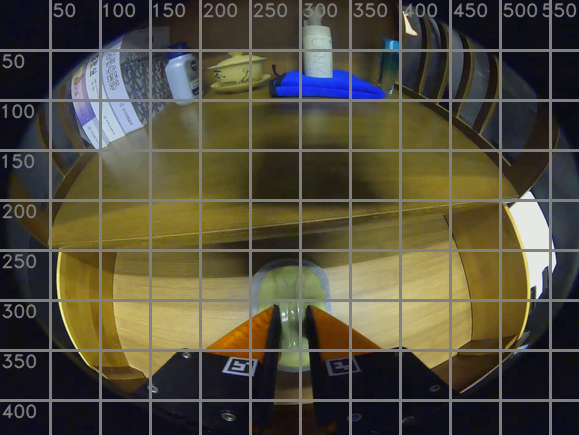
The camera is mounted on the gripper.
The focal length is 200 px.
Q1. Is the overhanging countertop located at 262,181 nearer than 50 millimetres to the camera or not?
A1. Nope

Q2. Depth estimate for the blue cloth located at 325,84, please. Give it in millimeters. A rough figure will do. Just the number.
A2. 182

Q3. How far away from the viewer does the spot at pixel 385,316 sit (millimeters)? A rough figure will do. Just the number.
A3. 165

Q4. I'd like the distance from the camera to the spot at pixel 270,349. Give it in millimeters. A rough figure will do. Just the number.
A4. 77

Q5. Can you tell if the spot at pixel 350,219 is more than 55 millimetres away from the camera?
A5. Yep

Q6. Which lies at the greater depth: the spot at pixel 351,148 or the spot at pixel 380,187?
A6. spot at pixel 351,148

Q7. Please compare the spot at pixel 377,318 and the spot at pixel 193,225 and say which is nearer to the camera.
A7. spot at pixel 193,225

